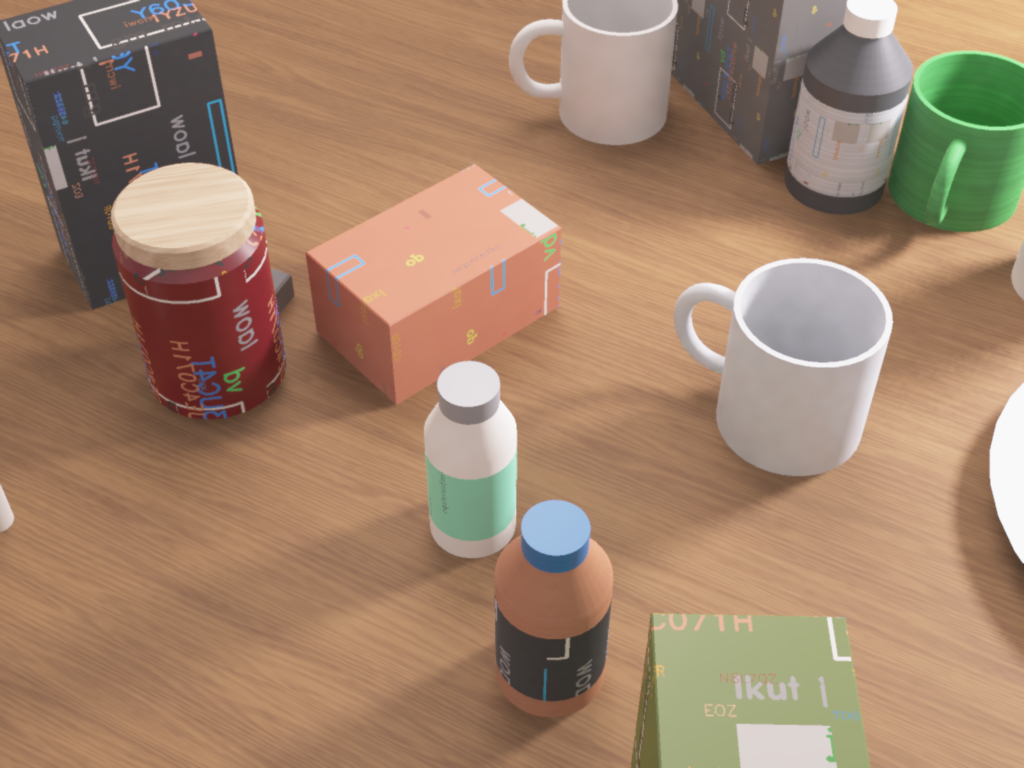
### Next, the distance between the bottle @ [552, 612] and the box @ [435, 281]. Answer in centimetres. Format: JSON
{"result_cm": 24.3}

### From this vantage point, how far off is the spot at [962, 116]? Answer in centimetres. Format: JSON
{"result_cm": 94.6}

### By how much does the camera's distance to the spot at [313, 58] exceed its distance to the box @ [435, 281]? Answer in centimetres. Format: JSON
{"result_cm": 26.5}

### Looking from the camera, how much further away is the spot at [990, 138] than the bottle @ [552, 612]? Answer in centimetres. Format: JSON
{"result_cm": 24.9}

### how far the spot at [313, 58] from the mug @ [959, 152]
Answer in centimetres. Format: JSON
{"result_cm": 47.8}

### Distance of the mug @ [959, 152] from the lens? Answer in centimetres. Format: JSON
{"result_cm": 85.5}

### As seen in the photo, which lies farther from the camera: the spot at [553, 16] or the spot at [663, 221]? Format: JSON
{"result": "spot at [553, 16]"}

